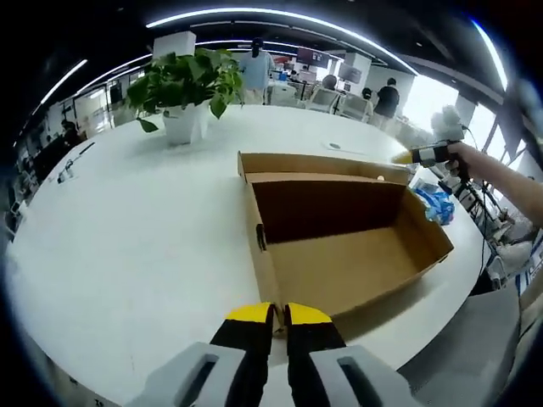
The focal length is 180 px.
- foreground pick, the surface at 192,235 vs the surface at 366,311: The surface at 366,311
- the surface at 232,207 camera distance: 11.6 inches
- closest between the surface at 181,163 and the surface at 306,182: The surface at 306,182
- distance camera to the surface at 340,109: 108.2 inches
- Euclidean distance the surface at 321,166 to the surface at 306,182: 7.7 inches
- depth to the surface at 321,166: 14.8 inches
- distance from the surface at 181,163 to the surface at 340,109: 132.8 inches
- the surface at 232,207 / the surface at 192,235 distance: 3.3 inches
